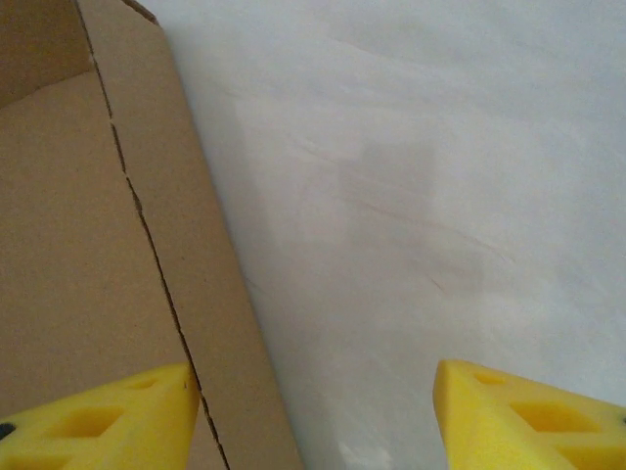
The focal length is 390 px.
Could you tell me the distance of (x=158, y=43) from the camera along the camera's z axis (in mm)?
113

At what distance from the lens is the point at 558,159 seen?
0.11 metres

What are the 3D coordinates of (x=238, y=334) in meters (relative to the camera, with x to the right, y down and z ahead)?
(-0.020, 0.029, 0.112)

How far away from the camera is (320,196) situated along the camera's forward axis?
12.1 cm

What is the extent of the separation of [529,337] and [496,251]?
2.8cm

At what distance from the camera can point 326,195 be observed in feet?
0.40

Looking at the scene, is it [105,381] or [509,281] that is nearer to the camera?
[509,281]

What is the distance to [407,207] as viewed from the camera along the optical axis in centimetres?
11.6

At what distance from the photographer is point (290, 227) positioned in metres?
0.12

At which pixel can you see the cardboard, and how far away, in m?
[88, 245], 0.134 m

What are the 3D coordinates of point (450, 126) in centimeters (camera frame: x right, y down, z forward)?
(4.1, -3.2, 11.1)

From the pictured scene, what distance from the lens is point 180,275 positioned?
0.297 ft

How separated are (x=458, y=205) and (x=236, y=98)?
76 mm

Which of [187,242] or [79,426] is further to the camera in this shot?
[187,242]

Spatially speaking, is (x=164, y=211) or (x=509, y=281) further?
(x=509, y=281)

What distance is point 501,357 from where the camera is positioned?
11.7 cm

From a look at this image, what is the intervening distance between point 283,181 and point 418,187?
42 mm

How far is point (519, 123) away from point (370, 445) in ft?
0.37
